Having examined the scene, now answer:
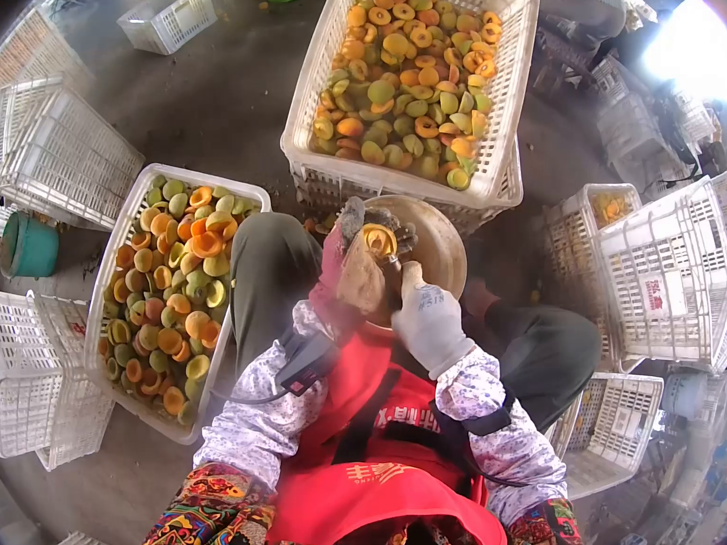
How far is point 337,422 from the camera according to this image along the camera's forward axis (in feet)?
1.113

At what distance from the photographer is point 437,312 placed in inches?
11.78

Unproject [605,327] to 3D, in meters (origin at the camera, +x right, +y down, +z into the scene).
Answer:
(0.635, 0.133, 0.552)

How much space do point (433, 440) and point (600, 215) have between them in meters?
0.732

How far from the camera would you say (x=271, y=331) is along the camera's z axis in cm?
34.5

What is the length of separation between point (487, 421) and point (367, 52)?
64.8cm

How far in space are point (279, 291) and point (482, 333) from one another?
1.512 feet

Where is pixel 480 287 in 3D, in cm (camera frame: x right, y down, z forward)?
(31.3, 3.7, 73.4)

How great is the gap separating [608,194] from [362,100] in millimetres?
736

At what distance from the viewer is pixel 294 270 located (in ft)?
1.143

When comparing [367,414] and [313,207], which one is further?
[313,207]

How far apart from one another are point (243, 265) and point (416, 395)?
0.969ft

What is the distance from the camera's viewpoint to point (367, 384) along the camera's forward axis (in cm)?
39.5

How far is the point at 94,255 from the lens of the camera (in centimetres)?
66.7

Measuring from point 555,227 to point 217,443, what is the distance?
0.894 metres

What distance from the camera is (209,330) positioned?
45.6 centimetres

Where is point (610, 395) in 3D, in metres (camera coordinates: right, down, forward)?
(0.930, 0.440, 0.713)

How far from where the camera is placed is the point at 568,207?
0.635 meters

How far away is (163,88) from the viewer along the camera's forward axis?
742 millimetres
